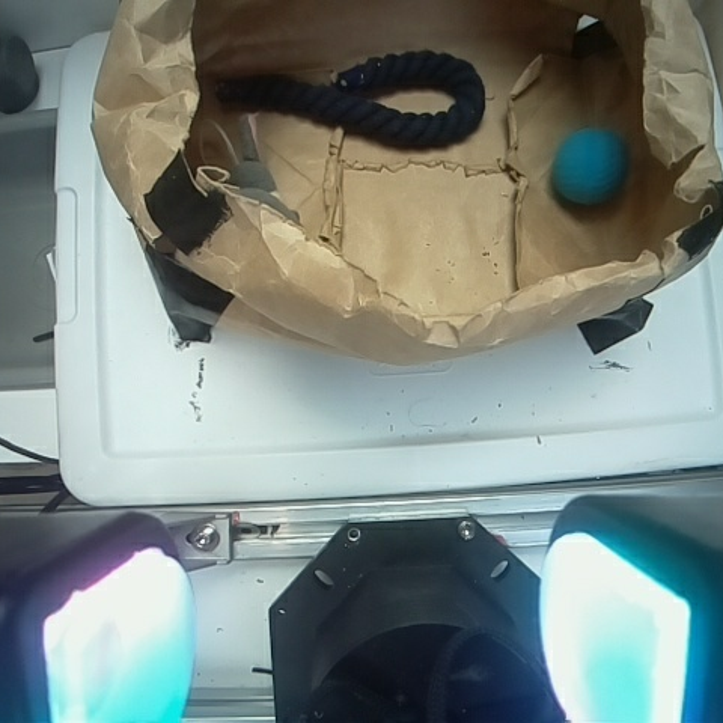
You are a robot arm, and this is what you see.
**the small fuzzy teal-blue ball located at (591, 164) how wide
Answer in centimeters. Just the number.**
3.7

